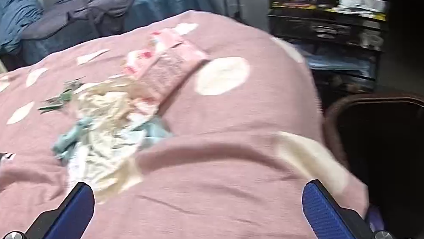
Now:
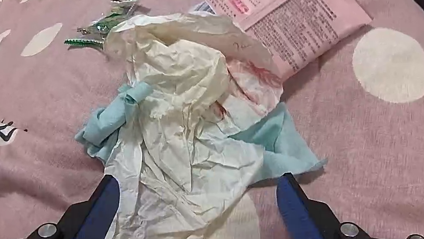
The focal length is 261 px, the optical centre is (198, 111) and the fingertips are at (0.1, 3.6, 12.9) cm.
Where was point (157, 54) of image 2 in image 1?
[95, 100]
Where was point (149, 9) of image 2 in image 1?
[87, 84]
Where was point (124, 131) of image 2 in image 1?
[78, 142]
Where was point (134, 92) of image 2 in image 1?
[83, 120]
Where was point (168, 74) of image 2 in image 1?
[100, 108]
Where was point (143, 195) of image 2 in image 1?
[88, 166]
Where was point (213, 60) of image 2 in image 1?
[122, 96]
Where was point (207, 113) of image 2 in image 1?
[120, 121]
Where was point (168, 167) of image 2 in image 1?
[100, 150]
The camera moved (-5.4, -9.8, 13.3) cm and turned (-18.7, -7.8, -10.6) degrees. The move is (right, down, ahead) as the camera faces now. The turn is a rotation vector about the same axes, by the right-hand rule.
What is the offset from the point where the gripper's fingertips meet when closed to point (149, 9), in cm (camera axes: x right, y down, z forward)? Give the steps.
In image 1: (87, 84)
Lens distortion: small
Without the rotation = (87, 84) rotated by (18.7, 7.8, 10.6) degrees = (133, -23)
Shift in y = -23 - 9 = -32 px
Pixels from centre = -23 - 111 = -134 px
Depth = (focal length × move down - pixels from centre × move ahead) / shift = (261 × (-9.8) - (-134) × 13.3) / (-32) = (-2557.8 - (-1782.2)) / (-32) = -775.6 / (-32) = 24.2 cm
Right of the camera ≈ -4.9 cm
Down from the camera ≈ -10.1 cm
Offset = (right, down, depth) - fingertips = (-4.9, -10.1, 24.2) - (0.1, 3.6, 12.9) = (-5.0, -13.7, 11.3) cm
Is that point where the fingertips would close? no
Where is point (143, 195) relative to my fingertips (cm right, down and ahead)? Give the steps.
In image 1: (88, 166)
Lens distortion: significant, but it mostly cancels in the depth
Without the rotation = (88, 166) rotated by (18.7, 7.8, 10.6) degrees = (128, 63)
Shift in y = 63 - 195 = -132 px
Pixels from centre = 63 - 111 = -48 px
Depth = (focal length × move down - pixels from centre × move ahead) / shift = (261 × (-9.8) - (-48) × 13.3) / (-132) = (-2557.8 - (-638.4)) / (-132) = -1919.4 / (-132) = 14.5 cm
Right of the camera ≈ -3.2 cm
Down from the camera ≈ 4.9 cm
Offset = (right, down, depth) - fingertips = (-3.2, 4.9, 14.5) - (0.1, 3.6, 12.9) = (-3.3, 1.3, 1.6) cm
Is that point where the fingertips would close? maybe
